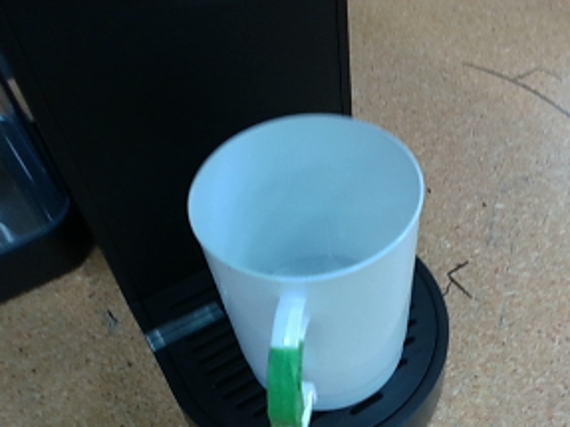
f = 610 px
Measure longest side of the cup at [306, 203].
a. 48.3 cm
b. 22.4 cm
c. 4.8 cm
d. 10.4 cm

d

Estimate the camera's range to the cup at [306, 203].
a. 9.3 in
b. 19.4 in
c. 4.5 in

a

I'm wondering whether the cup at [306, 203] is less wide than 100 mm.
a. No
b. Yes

b

